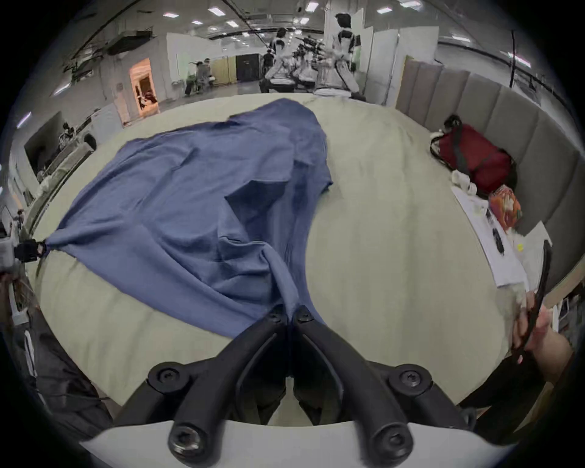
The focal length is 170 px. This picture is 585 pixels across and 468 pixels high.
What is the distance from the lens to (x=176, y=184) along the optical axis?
205mm

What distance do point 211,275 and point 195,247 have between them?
4.4 cm

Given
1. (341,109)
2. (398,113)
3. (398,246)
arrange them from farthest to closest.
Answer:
(398,113), (341,109), (398,246)

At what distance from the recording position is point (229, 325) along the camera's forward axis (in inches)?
4.24

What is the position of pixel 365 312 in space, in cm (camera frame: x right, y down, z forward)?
(5.7, 6.1, 12.0)

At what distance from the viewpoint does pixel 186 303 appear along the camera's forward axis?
0.112 meters

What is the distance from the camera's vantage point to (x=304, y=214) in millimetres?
180

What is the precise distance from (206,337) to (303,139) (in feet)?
1.007

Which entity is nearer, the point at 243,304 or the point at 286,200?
the point at 243,304

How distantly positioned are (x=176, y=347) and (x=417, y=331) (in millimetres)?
198

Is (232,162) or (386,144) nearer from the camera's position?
(232,162)

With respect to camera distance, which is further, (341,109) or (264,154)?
(341,109)

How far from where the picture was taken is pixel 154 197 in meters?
0.189

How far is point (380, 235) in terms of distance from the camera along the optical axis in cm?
16.5

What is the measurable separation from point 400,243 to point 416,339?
0.098m

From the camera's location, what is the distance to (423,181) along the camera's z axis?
23.6cm

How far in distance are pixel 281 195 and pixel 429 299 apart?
0.185m

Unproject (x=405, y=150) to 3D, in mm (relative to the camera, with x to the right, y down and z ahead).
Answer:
(255, -189, 306)

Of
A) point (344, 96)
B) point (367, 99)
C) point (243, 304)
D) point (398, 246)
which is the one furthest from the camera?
point (367, 99)

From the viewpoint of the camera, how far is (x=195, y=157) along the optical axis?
0.814ft

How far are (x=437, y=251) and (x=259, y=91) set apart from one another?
16.427 feet

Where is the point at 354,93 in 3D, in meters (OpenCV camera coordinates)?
(0.804, -1.815, 1.654)

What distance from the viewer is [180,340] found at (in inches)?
3.94
